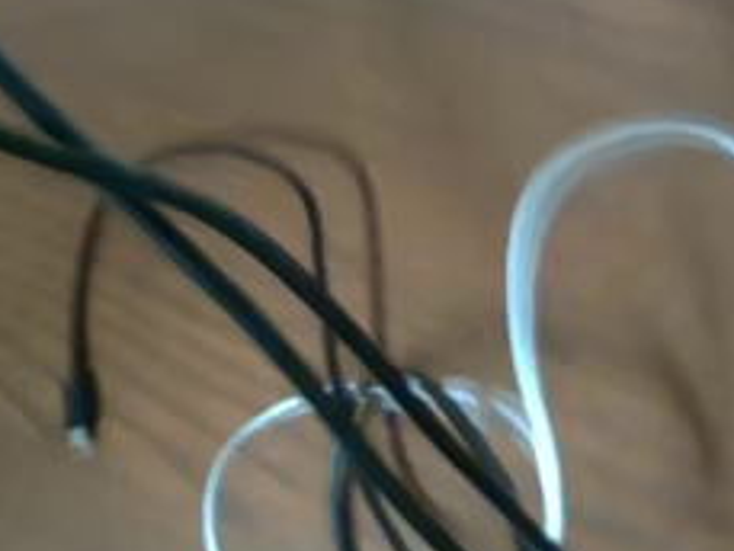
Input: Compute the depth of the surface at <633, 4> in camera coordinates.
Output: It's 0.357 m away.
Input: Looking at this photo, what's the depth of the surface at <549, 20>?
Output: Estimated at 0.367 m.
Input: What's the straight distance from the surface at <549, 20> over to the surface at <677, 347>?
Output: Around 0.122 m, point to point.
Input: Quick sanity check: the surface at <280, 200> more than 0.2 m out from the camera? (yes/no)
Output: yes
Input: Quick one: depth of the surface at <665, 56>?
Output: The surface at <665, 56> sits about 0.348 m away.
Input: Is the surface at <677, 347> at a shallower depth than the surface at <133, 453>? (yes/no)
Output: yes
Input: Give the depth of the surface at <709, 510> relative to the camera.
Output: 0.306 m or so.
